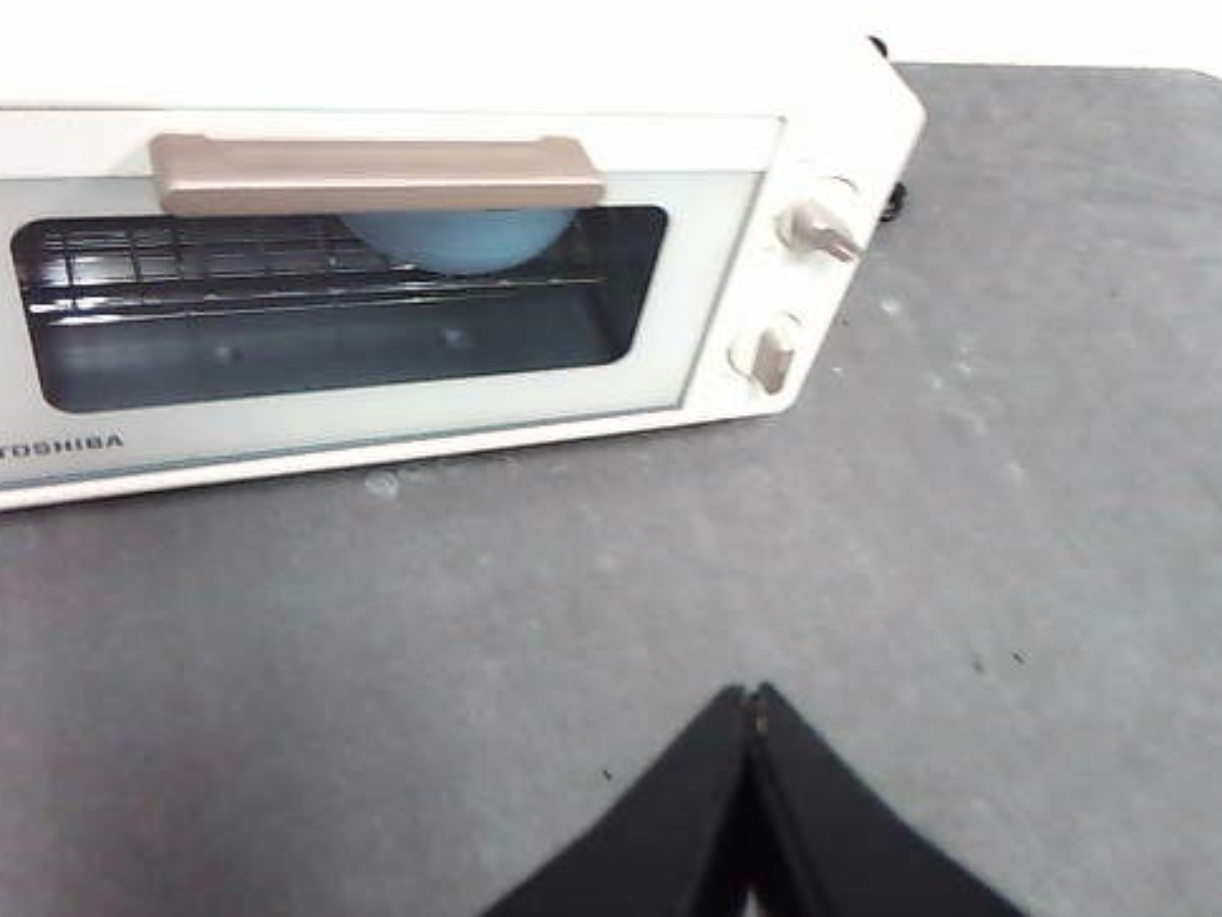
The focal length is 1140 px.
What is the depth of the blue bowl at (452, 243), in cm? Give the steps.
Actual size ≈ 7.1 cm
Edges: (367, 244), (556, 240)
Size in pixels = sqrt((556 - 367)^2 + (244 - 240)^2) = 189 px
Distance = focal length * actual size / size in pixels = 1140 * 7.1 / 189 = 42.8 cm
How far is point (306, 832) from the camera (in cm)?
40.9
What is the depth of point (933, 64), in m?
0.941
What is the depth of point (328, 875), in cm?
40.2
